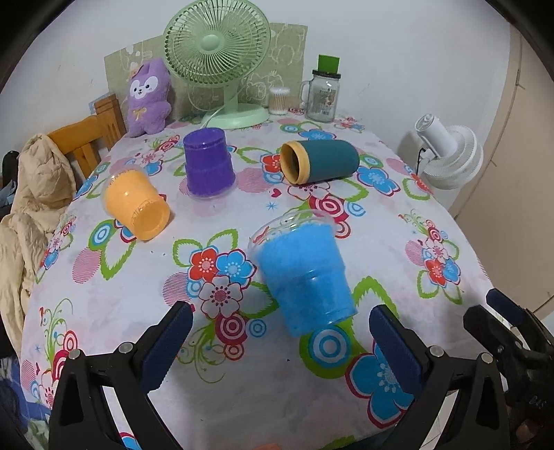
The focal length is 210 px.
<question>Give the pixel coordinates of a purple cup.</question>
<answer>208,163</answer>
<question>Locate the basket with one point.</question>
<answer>Basket not found.</answer>
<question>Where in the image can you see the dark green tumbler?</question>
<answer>319,161</answer>
